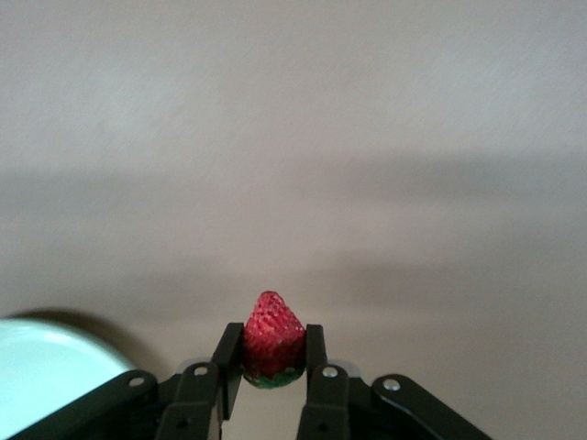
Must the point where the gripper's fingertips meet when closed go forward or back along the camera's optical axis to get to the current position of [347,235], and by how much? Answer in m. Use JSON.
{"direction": "forward", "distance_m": 0.090}

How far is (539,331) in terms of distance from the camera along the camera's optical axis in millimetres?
271

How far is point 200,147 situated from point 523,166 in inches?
8.72

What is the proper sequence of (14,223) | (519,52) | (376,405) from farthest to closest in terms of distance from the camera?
(14,223) > (519,52) > (376,405)

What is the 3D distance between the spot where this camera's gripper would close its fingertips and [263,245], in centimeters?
10.4

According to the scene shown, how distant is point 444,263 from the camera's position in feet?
0.849

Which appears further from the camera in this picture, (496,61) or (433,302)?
(433,302)

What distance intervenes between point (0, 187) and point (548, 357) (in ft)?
1.400

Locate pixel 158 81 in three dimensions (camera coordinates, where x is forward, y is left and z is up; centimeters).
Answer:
(23.1, 9.0, 9.3)

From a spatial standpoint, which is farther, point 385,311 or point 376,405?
point 385,311

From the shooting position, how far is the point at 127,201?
249 millimetres

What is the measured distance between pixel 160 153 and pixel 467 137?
0.208 meters

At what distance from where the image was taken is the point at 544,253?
25.7cm

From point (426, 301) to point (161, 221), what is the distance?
0.203 meters

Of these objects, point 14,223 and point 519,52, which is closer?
point 519,52

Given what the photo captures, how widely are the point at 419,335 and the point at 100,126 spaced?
27.5 centimetres

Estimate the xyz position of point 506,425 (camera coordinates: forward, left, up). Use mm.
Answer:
(291, -173, -167)

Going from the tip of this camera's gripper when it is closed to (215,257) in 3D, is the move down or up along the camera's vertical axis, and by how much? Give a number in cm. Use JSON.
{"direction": "up", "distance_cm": 3.8}

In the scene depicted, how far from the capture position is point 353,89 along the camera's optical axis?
9.12 inches

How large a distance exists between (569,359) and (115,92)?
1.273 ft

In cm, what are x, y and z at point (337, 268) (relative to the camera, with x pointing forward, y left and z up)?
(26.0, -3.0, -3.2)

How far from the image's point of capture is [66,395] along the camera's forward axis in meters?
0.282

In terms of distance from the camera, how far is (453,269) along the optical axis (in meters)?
0.260

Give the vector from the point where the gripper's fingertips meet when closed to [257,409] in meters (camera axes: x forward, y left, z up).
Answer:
(0.124, 0.022, -0.089)

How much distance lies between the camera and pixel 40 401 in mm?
284

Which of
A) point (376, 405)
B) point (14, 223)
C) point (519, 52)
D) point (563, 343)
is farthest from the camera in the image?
point (563, 343)

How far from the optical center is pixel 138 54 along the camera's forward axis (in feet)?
0.744
